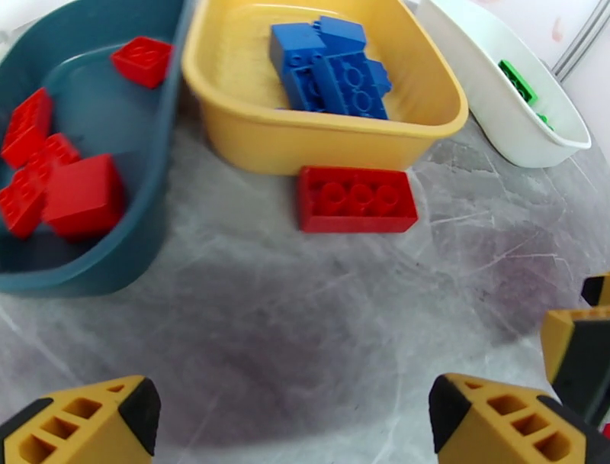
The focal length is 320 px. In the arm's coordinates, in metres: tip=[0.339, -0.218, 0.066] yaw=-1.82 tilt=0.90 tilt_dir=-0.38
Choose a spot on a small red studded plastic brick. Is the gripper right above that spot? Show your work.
Small red studded plastic brick: pixel (85, 192)
Spot straight below the gripper: (279, 386)
Error right in the image ≈ -0.103 m
Error up in the image ≈ 0.081 m
Image right, in the arm's axes = (cos(yaw), sin(yaw)) = (cos(-1.82), sin(-1.82)) = (-0.247, -0.969)
Image up, in the arm's axes = (-sin(yaw), cos(yaw)) = (0.969, -0.247)
Move = error right · image right + error up · image up = -0.103 · (-0.247, -0.969) + 0.081 · (0.969, -0.247) = (0.104, 0.080) m
Goal = tip + move = (0.339, -0.218) + (0.104, 0.080) = (0.443, -0.138) m
Length of the move = √(0.104² + 0.080²) = 0.131 m
Lined up (within 0.02 m)? 0.131 ≥ 0.02, so no
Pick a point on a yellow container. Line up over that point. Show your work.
Yellow container: pixel (229, 73)
Spot straight below the gripper: (279, 386)
Error right in the image ≈ -0.044 m
Error up in the image ≈ 0.208 m
Image right, in the arm's axes = (cos(yaw), sin(yaw)) = (cos(-1.82), sin(-1.82)) = (-0.247, -0.969)
Image up, in the arm's axes = (-sin(yaw), cos(yaw)) = (0.969, -0.247)
Move = error right · image right + error up · image up = -0.044 · (-0.247, -0.969) + 0.208 · (0.969, -0.247) = (0.212, -0.009) m
Goal = tip + move = (0.339, -0.218) + (0.212, -0.009) = (0.551, -0.227) m
Length of the move = √(0.212² + (-0.009)²) = 0.212 m
Lined up to begin with (within 0.02 m)? 0.212 ≥ 0.02, so no
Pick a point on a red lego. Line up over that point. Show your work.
Red lego: pixel (341, 200)
Spot straight below the gripper: (279, 386)
Error right in the image ≈ 0.029 m
Error up in the image ≈ 0.094 m
Image right, in the arm's axes = (cos(yaw), sin(yaw)) = (cos(-1.82), sin(-1.82)) = (-0.247, -0.969)
Image up, in the arm's axes = (-sin(yaw), cos(yaw)) = (0.969, -0.247)
Move = error right · image right + error up · image up = 0.029 · (-0.247, -0.969) + 0.094 · (0.969, -0.247) = (0.084, -0.051) m
Goal = tip + move = (0.339, -0.218) + (0.084, -0.051) = (0.423, -0.269) m
Length of the move = √(0.084² + (-0.051)²) = 0.098 m
Lined up to begin with (within 0.02 m)? 0.098 ≥ 0.02, so no
